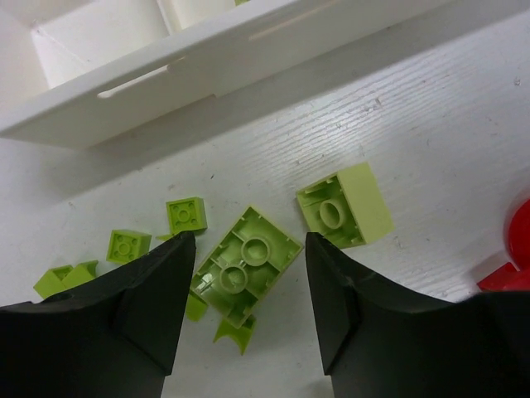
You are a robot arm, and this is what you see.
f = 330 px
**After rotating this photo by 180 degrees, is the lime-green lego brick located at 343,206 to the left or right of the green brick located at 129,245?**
left

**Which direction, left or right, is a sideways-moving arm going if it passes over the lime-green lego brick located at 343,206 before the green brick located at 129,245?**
left

